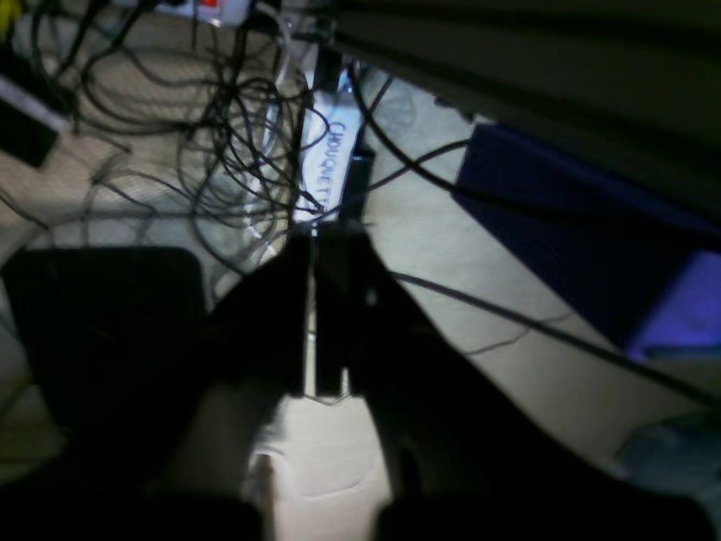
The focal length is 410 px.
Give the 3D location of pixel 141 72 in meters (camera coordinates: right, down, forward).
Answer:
(-0.253, -0.229, 0.452)

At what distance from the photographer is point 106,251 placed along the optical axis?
53.6 centimetres

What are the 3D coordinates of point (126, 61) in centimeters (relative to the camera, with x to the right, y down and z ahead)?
(-26.6, -23.7, 44.3)

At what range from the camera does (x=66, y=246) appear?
52.2 cm

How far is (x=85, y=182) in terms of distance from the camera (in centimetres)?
49.2

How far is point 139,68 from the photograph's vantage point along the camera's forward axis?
1.473 ft

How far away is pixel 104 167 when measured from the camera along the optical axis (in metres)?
0.490

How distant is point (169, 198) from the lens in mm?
533

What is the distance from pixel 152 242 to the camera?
1.817ft

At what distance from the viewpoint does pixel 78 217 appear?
0.510 m

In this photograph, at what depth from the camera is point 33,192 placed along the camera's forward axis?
0.482 m
